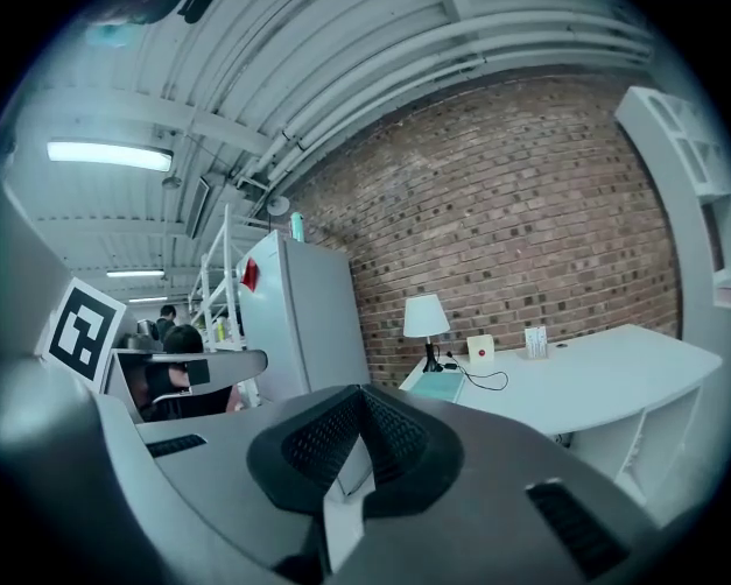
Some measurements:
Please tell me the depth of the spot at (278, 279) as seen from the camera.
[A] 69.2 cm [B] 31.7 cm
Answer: A
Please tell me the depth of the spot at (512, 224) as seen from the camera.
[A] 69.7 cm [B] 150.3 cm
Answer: A
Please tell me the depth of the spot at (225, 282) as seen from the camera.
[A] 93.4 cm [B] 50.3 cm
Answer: A
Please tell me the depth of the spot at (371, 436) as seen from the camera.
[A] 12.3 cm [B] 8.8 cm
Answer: B
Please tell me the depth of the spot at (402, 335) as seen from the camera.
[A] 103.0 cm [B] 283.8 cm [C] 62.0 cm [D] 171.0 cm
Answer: A
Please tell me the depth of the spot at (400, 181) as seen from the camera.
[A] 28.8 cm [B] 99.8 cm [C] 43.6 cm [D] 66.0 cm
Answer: B
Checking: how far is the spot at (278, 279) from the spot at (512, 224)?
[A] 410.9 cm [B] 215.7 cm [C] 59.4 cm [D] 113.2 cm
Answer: D
